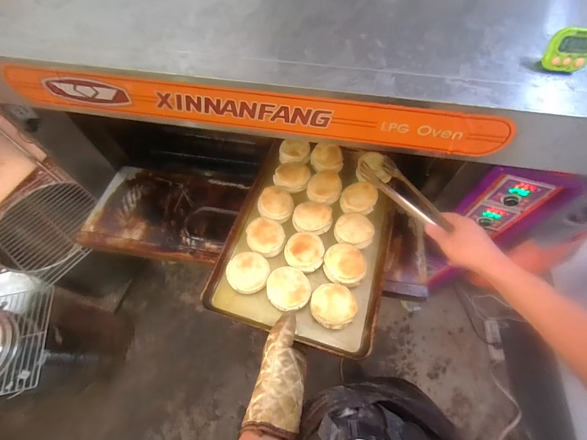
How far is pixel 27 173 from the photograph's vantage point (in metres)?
1.640

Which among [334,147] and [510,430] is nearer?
[334,147]

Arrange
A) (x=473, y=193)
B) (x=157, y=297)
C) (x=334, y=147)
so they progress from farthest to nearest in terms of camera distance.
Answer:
(x=157, y=297), (x=334, y=147), (x=473, y=193)

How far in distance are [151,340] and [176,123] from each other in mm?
1336

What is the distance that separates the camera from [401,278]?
2.409ft

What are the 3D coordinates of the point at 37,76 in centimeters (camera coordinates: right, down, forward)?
(-48.7, -27.3, 54.0)

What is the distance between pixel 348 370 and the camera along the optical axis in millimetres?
1382

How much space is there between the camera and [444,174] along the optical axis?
2.550 ft

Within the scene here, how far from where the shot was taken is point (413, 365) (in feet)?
4.772

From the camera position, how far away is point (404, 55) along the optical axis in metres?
0.519

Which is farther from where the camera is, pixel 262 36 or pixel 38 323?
pixel 38 323

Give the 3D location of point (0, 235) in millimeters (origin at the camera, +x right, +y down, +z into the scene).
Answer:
(-1269, 66, 1226)

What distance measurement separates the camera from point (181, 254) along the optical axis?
780 millimetres

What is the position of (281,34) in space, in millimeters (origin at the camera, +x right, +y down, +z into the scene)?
(-23, -364, 555)

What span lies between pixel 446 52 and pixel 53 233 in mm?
1622

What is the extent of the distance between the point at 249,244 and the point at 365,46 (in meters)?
0.515

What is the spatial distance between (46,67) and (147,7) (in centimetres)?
24.6

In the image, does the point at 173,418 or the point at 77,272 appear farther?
the point at 77,272

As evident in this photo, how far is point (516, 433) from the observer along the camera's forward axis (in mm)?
1284

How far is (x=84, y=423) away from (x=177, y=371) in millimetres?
515

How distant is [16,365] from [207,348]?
2.482 feet

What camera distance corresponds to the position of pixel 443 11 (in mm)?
589

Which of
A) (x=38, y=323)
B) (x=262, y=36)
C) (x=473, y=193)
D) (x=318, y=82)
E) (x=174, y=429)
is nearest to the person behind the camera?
(x=318, y=82)
